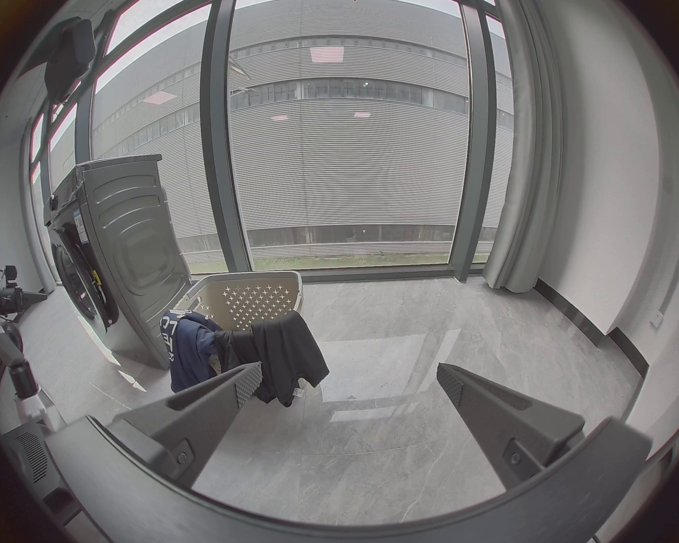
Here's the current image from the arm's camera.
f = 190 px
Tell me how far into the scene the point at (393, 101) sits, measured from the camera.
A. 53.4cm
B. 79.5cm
B
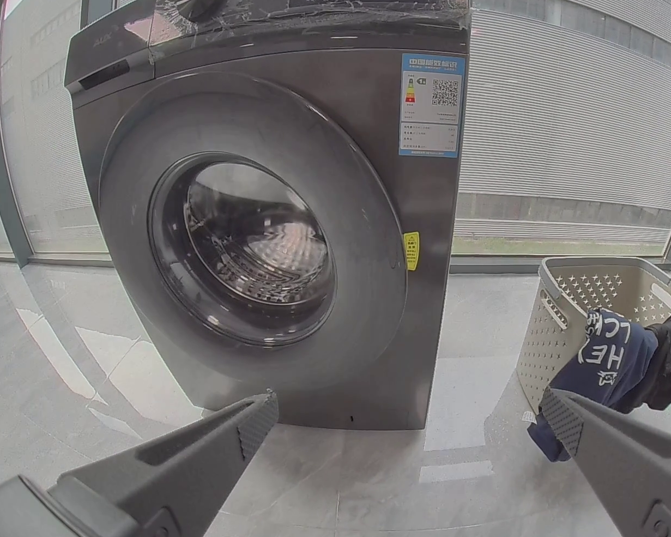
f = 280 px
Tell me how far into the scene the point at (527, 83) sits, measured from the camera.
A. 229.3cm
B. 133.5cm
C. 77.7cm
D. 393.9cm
C
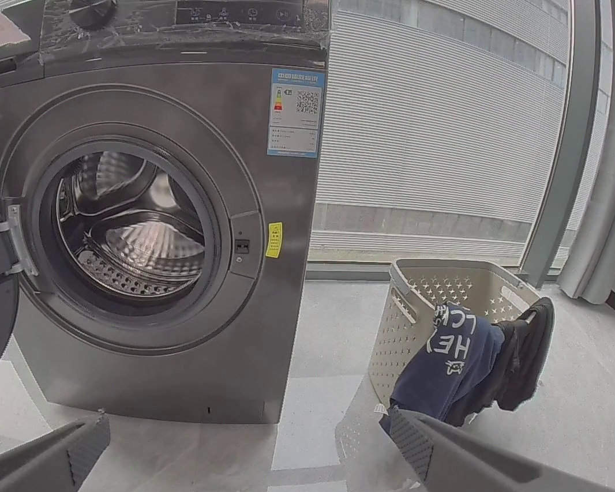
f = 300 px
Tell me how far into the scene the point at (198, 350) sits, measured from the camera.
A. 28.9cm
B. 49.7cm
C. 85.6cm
B
